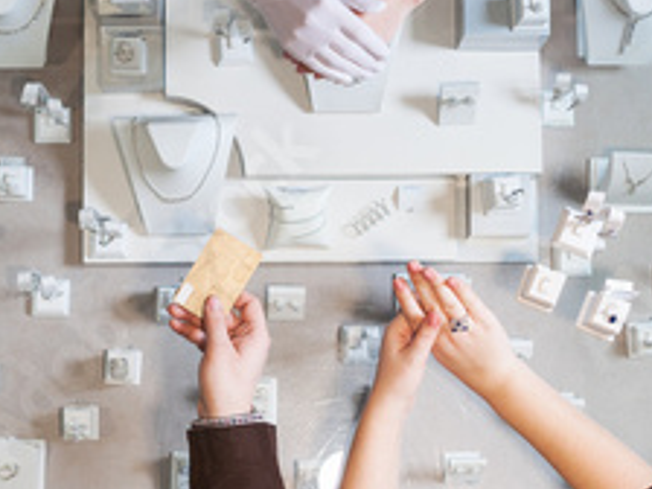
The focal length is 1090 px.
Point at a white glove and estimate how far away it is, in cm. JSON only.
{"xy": [307, 10], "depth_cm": 105.9}
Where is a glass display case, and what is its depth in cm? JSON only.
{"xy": [208, 129], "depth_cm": 111.8}
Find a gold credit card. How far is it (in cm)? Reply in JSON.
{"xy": [219, 272], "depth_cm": 107.8}
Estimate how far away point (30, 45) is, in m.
1.144
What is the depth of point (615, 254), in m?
1.127
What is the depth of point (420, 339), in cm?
106.6
